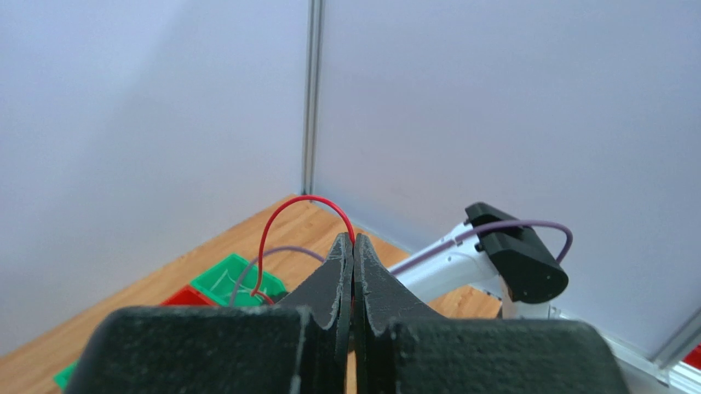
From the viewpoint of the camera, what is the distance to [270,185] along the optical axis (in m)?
1.07

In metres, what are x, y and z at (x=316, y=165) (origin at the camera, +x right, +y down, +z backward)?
(-0.124, -0.111, -1.140)

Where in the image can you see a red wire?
(263, 238)

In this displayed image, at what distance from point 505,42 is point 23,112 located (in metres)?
0.84

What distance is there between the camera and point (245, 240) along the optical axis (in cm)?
96.7

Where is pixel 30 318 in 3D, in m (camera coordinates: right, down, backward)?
(-0.597, 0.217, -0.648)

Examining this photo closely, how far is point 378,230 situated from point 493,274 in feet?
2.23

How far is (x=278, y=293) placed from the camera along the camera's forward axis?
751mm

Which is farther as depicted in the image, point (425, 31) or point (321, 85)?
point (321, 85)

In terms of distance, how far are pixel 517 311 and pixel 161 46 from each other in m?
0.72

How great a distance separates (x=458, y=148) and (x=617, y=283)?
0.46 m

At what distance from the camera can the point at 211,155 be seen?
83.7 cm

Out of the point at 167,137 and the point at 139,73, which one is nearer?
the point at 139,73

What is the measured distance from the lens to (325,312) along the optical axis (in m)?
0.07

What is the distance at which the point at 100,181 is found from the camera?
650 millimetres

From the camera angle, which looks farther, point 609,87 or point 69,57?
point 609,87

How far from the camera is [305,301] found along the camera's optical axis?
81mm

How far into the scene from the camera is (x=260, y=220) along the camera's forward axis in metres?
1.04
